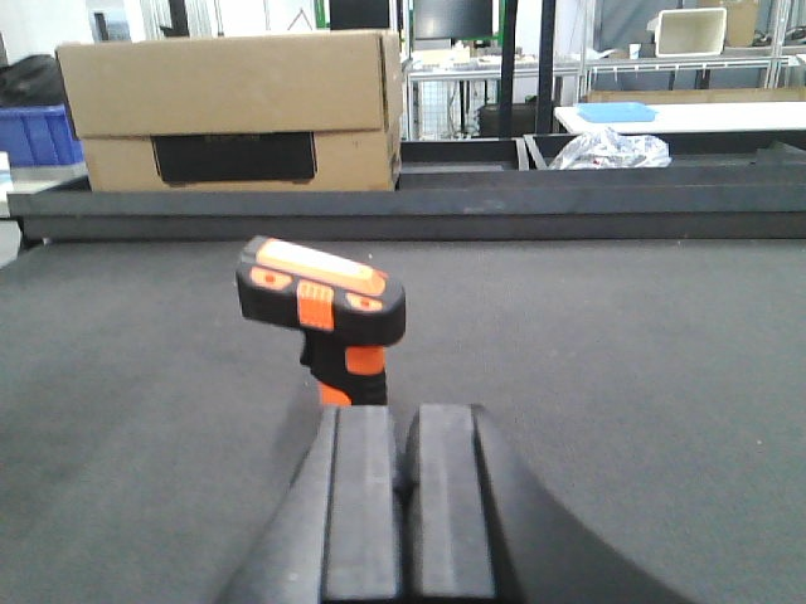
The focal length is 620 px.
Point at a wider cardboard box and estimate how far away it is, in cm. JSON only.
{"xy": [265, 112], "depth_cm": 92.5}
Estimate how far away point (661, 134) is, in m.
1.802
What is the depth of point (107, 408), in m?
0.561
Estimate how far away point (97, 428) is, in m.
0.533
